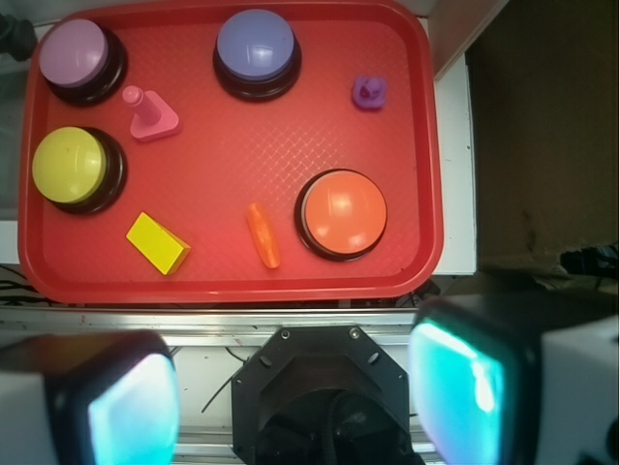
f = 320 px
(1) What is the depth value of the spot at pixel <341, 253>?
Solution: 0.281 m.
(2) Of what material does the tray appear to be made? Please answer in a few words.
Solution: It appears to be plastic.
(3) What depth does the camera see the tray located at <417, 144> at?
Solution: 0.315 m.
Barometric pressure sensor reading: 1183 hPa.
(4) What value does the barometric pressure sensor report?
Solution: The barometric pressure sensor reports 1183 hPa.
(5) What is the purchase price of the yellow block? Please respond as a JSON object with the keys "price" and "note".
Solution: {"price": null, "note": "The purchase price cannot be determined from the photo."}
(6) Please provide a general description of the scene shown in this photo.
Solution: A red tray with rounded corners holds four round, domed buttons with dark bases, along with several small objects in pink, purple, orange and yellow. Dark gripper parts with bright cyan, glowing areas appear at the lower left and lower right. A black bracket is visible below the tray, between them.
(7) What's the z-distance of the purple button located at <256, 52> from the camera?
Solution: 0.283 m.
